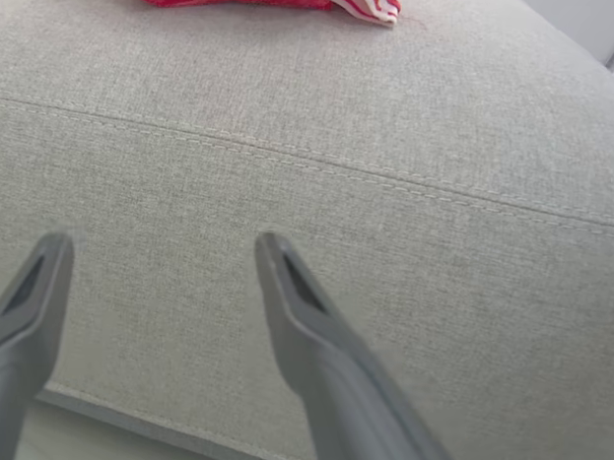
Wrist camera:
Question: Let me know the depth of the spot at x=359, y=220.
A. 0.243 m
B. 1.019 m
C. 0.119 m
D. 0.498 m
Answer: A.

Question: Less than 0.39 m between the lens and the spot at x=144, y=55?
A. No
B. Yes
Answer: B.

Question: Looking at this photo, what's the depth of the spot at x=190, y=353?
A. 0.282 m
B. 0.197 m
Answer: A.

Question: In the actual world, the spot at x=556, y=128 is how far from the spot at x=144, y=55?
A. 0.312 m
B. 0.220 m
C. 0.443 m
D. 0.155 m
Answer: B.

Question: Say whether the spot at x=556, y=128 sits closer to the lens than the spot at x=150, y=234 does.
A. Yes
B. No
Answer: B.

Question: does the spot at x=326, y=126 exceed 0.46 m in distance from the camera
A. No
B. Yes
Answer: A.

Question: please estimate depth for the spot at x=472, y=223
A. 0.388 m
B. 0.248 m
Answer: B.

